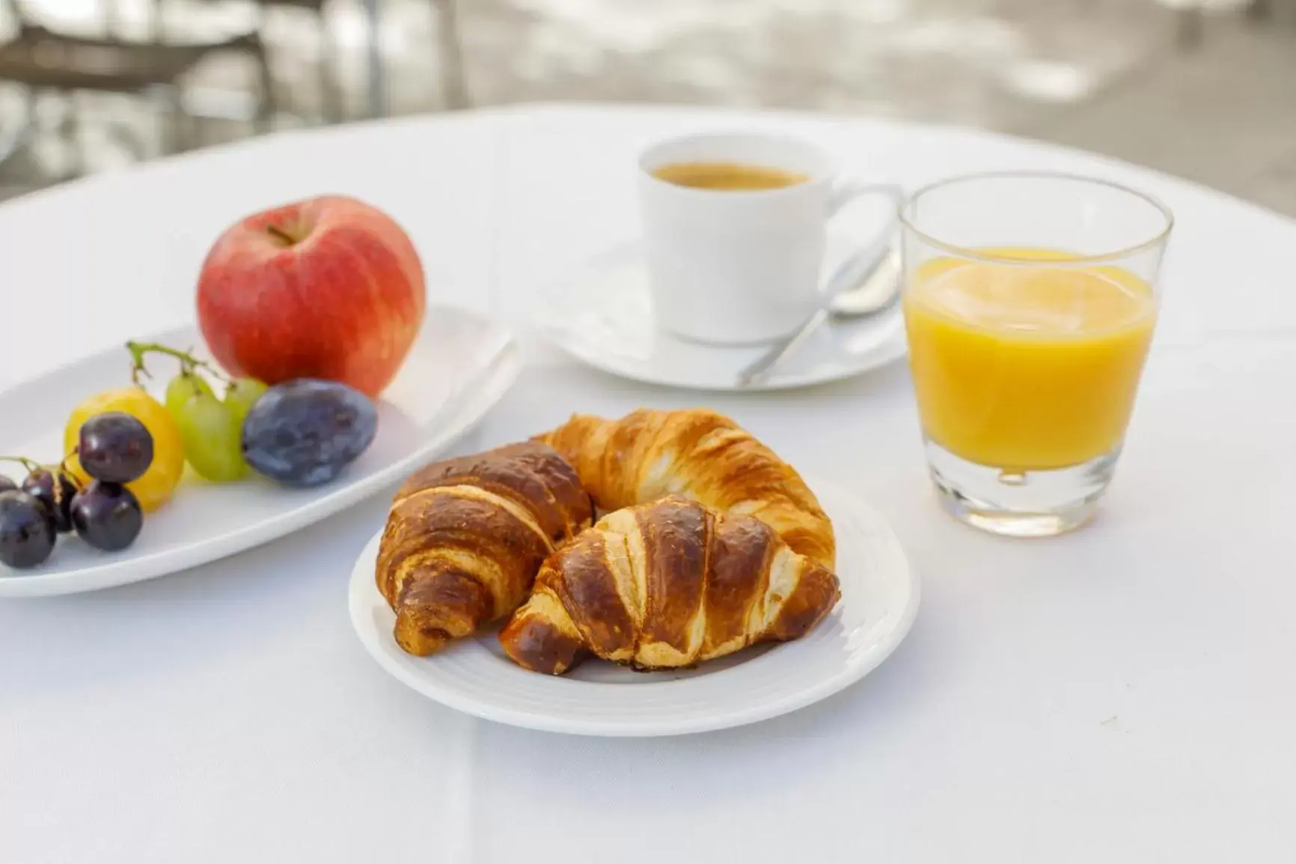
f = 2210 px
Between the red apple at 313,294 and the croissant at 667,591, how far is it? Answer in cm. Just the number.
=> 22.5
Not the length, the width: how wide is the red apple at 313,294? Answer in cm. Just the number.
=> 7.9
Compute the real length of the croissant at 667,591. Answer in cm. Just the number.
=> 8.8
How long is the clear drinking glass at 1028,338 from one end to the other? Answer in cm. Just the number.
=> 11.3
